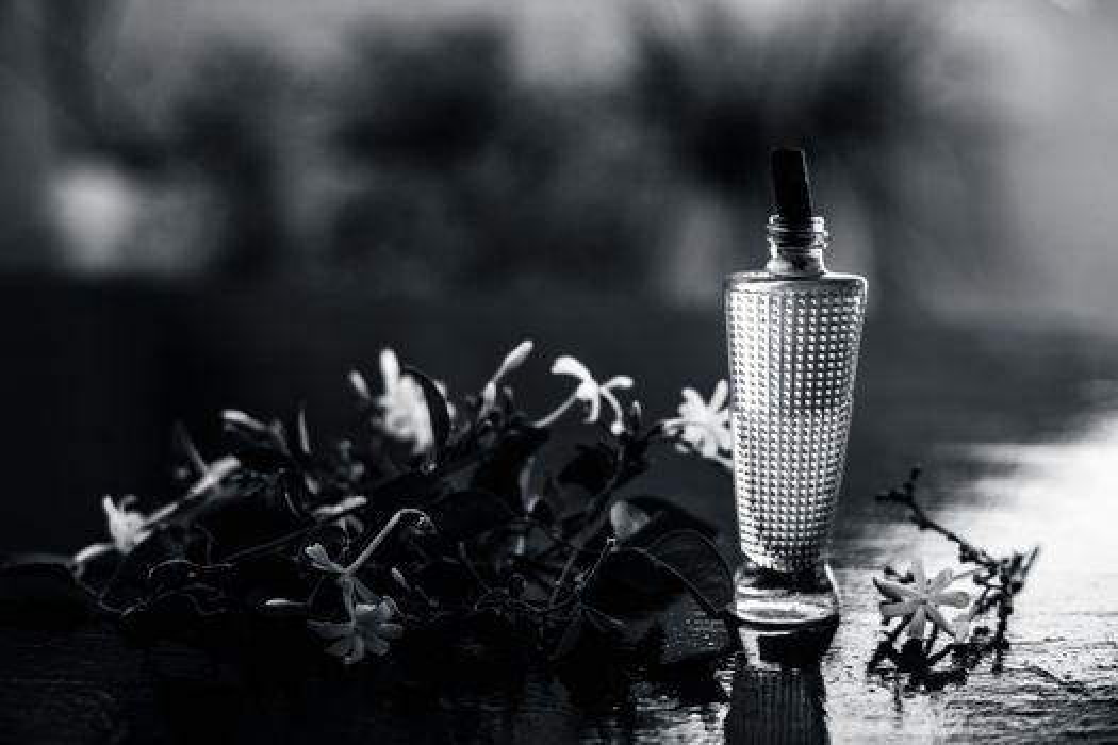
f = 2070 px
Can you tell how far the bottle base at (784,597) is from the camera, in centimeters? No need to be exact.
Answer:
49
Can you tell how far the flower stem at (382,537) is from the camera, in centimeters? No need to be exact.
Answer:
45
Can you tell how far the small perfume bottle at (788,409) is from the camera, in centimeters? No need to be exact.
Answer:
50
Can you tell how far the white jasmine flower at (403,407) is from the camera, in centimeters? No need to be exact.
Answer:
58
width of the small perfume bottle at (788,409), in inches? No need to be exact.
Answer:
1
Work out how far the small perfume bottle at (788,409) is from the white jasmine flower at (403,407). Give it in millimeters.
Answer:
130
